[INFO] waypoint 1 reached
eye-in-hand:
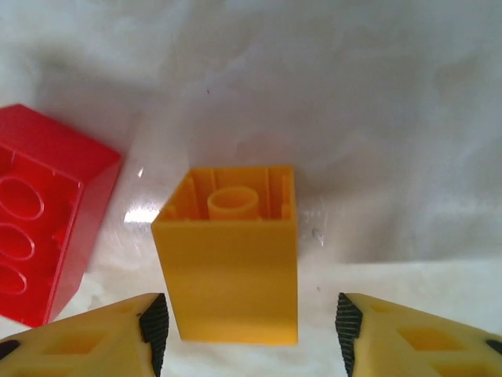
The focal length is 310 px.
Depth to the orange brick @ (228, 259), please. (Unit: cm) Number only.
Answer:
6.9
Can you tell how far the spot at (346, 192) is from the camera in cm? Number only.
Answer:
9.3
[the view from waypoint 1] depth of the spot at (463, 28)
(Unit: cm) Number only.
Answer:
7.1
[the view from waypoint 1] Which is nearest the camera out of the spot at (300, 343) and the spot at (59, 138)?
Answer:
spot at (59, 138)
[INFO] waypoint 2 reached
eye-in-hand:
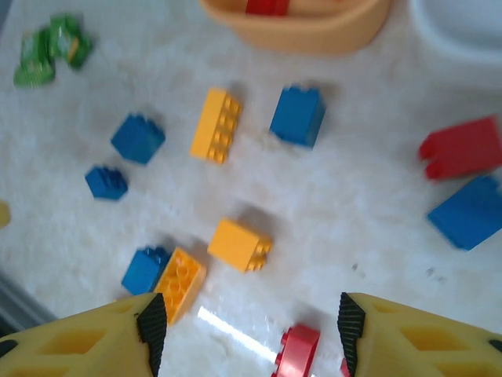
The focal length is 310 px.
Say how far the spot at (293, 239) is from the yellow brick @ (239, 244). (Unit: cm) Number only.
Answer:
4.9
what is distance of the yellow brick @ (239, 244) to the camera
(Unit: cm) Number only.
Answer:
25.0
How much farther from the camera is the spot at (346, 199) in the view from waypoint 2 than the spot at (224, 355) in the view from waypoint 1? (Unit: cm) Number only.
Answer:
12.0
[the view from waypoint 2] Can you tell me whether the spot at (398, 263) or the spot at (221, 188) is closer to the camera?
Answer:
spot at (398, 263)
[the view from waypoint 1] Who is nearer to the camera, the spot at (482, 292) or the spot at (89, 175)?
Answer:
spot at (89, 175)
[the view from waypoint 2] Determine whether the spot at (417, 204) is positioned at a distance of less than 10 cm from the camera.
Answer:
no
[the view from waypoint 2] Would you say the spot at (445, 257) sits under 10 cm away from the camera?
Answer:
no
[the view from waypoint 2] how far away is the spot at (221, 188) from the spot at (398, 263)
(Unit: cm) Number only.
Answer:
16.6
